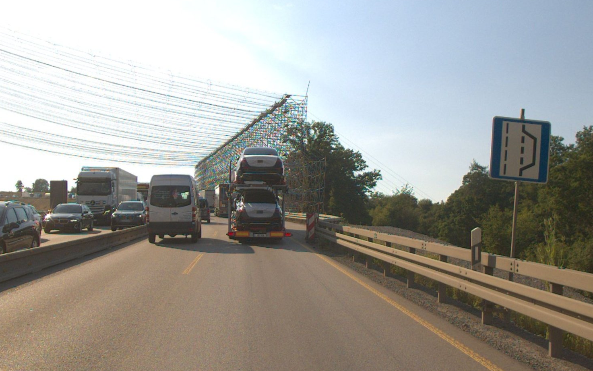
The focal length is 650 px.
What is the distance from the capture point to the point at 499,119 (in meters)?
9.04

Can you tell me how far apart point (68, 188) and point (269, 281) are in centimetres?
3844

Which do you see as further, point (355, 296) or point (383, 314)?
point (355, 296)

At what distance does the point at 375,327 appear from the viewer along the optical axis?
8301 mm

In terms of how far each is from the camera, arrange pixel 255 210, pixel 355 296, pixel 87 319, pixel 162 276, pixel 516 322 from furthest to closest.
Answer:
pixel 255 210 > pixel 162 276 > pixel 355 296 > pixel 516 322 > pixel 87 319

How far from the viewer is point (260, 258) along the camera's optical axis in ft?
61.9

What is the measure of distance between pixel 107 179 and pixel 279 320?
38271 millimetres

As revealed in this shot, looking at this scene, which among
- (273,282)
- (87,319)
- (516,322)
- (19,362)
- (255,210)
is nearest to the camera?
(19,362)

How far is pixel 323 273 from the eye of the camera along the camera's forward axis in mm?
14839

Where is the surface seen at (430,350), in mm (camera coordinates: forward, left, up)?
(7021, -1451, -1699)

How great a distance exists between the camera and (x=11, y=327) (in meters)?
7.99

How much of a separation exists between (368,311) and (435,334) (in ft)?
5.57

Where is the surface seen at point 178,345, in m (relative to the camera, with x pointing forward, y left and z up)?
(7.08, 1.30, -1.67)

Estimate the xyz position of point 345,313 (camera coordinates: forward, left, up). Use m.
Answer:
(9.33, -0.70, -1.75)

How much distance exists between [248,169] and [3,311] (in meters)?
16.2

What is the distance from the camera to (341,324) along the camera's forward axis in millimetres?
8465

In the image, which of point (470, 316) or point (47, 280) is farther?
point (47, 280)

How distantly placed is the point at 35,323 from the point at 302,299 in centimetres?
427

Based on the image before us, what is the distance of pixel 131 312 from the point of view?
9209mm

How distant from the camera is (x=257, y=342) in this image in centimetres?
729

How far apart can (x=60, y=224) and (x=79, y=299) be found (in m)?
23.7

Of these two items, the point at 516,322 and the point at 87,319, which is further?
the point at 516,322

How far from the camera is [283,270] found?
50.6ft
